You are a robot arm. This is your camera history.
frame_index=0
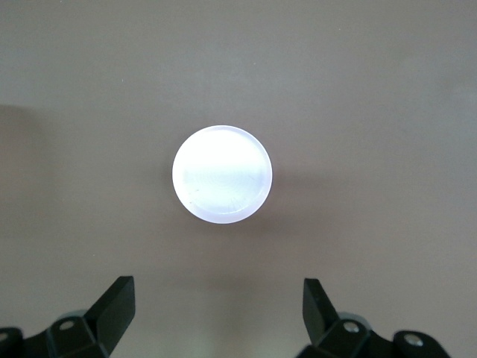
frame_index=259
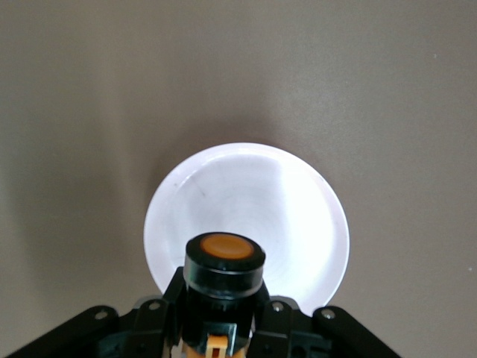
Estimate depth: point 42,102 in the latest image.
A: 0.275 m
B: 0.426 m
A
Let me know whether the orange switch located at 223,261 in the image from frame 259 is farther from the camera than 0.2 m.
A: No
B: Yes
A
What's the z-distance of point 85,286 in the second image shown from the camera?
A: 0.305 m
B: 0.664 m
A
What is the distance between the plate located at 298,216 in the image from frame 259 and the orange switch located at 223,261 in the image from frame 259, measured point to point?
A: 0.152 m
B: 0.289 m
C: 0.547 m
A
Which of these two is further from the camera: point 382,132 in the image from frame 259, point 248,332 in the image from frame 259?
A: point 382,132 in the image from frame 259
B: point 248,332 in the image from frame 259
A
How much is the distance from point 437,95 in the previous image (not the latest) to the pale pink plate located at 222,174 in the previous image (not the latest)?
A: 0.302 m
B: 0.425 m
B
